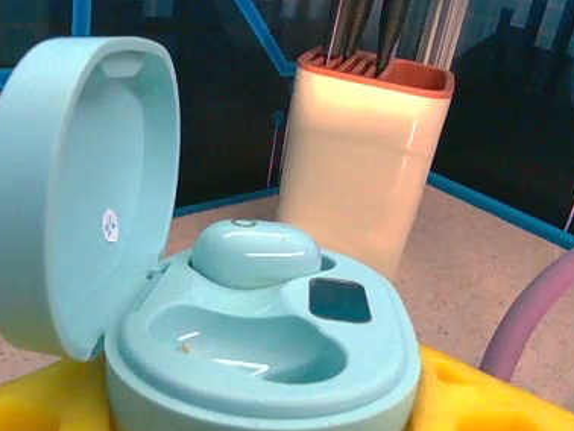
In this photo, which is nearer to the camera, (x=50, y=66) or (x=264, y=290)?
(x=50, y=66)

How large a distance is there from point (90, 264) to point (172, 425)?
0.031 metres

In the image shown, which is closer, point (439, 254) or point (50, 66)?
point (50, 66)

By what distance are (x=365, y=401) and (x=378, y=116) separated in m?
0.427

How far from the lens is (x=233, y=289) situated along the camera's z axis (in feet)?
0.286

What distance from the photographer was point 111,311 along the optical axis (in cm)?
8.0

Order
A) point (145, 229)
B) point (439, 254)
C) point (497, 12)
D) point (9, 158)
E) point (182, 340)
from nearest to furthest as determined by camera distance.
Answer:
point (9, 158), point (182, 340), point (145, 229), point (439, 254), point (497, 12)

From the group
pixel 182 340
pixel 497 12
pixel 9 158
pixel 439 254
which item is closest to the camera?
pixel 9 158

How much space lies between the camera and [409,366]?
0.234 feet

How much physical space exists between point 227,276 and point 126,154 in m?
0.027

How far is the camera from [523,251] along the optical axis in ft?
2.342

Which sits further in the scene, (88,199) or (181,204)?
(181,204)

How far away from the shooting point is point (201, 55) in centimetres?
61.8

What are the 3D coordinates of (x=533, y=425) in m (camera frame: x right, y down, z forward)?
(0.027, 0.023, 0.069)

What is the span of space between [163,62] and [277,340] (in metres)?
0.047

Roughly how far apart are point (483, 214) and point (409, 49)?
0.264 m

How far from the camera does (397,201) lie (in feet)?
1.660

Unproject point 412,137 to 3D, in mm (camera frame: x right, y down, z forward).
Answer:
(100, -63, 477)

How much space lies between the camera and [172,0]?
564mm

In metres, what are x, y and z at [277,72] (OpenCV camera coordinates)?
(-0.012, -0.173, 0.704)

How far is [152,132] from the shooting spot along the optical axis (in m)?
0.102

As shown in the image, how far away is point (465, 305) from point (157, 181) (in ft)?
1.702

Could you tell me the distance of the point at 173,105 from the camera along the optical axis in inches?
3.98
